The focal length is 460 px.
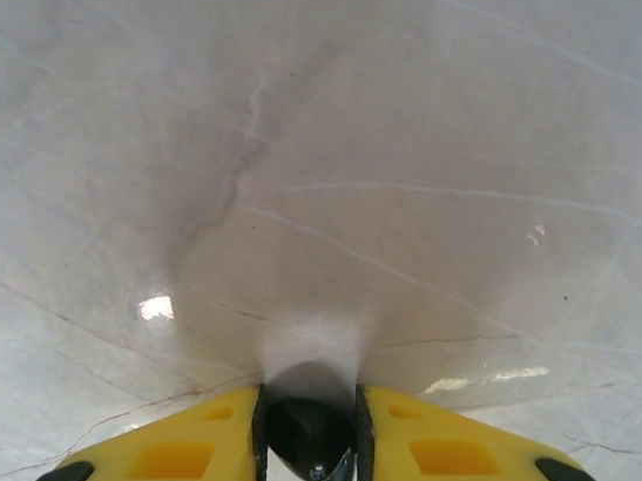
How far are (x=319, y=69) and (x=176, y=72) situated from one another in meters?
0.019

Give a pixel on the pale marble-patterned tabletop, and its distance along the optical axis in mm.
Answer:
(309, 130), 66 mm

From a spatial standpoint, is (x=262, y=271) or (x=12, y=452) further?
(x=12, y=452)

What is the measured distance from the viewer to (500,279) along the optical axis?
3.08 inches

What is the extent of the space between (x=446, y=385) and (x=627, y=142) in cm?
5.2

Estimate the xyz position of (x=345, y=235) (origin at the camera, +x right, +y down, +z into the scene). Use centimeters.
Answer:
(0.4, -0.1, 7.4)

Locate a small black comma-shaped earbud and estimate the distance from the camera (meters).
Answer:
(306,435), 0.086 meters

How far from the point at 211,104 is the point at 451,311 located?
52 millimetres

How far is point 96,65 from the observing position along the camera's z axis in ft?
0.200

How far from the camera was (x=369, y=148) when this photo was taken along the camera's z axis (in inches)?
2.64

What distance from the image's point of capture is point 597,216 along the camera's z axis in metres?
0.073

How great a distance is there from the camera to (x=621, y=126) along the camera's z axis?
6.6cm

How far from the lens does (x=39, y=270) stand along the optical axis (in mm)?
77

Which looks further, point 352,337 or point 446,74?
point 352,337

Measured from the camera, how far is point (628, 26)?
0.195 feet

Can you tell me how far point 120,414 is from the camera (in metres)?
0.094

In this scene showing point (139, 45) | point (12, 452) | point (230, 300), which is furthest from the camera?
point (12, 452)

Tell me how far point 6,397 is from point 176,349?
40 mm

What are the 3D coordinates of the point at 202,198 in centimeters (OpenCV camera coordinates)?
(-1.8, -0.6, 7.1)
